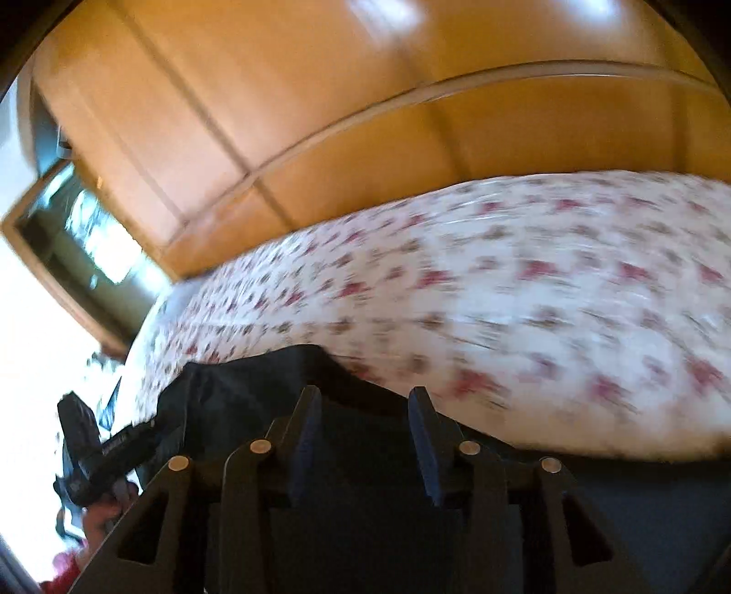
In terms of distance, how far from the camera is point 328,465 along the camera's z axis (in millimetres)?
167

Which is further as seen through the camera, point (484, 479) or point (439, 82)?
point (439, 82)

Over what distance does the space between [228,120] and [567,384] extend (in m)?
0.61

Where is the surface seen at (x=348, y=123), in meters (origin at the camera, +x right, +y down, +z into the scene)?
(-0.023, -0.292, 0.349)

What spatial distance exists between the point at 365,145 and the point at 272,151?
7.19 inches

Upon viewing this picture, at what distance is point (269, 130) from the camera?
39.2cm

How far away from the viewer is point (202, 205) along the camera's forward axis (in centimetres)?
61.8

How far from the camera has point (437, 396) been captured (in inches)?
7.51

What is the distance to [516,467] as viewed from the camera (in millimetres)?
69

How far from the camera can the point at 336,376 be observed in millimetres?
228

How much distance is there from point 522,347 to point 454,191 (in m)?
0.26

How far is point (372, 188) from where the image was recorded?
1.441ft

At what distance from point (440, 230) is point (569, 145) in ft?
0.76

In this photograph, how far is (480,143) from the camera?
30.6 cm

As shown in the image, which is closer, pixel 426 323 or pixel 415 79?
pixel 426 323

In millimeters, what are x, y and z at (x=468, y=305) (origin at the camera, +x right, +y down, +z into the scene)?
(87, -10, 222)

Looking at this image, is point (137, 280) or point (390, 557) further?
point (137, 280)

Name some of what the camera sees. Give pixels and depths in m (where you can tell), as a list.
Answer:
- bedspread [502,283]: 0.216 m
- pants [255,379]
